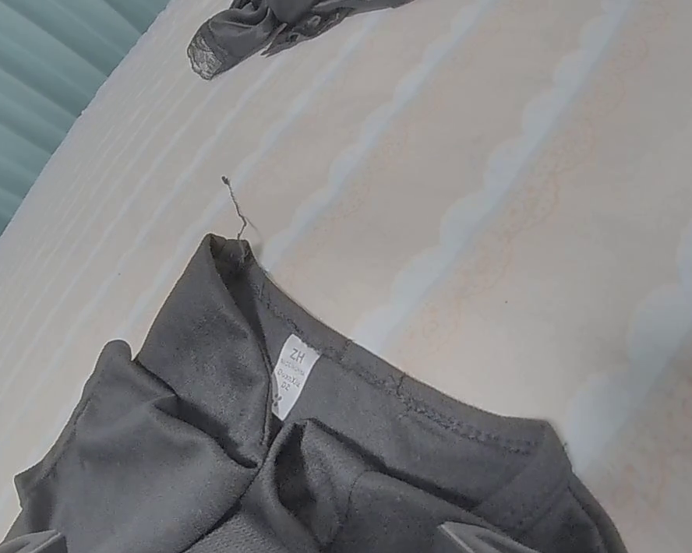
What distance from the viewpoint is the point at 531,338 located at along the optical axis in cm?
12.2

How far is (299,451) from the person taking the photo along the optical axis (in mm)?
132

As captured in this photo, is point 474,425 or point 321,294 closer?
point 474,425

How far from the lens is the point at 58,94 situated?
3.940 feet

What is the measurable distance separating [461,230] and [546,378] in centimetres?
6.4

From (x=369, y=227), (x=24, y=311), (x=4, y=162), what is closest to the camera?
(x=369, y=227)

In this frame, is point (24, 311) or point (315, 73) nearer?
point (315, 73)

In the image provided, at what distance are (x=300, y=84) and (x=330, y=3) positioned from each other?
0.257 ft

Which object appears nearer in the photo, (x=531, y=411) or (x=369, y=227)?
(x=531, y=411)

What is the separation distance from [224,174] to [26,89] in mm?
1479

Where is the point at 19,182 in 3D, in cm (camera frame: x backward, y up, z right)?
(-123.5, 41.7, -122.9)

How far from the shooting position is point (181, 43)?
588 mm

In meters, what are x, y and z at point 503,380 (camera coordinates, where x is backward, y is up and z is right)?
(-0.120, -0.030, 0.049)

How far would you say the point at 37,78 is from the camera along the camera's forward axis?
3.706 feet

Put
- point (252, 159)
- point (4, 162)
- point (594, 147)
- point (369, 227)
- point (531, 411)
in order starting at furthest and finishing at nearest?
1. point (4, 162)
2. point (252, 159)
3. point (369, 227)
4. point (594, 147)
5. point (531, 411)

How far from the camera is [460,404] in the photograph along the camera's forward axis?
12.1cm

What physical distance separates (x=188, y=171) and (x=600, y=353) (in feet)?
0.993

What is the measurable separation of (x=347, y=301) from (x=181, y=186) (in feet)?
0.680

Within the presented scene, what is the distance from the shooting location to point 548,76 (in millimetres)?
169

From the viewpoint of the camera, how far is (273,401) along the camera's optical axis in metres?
0.158

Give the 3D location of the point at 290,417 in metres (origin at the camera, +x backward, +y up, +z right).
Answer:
(-0.150, -0.054, -0.020)

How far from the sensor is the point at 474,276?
14.3cm

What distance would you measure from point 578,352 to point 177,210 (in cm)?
27.1
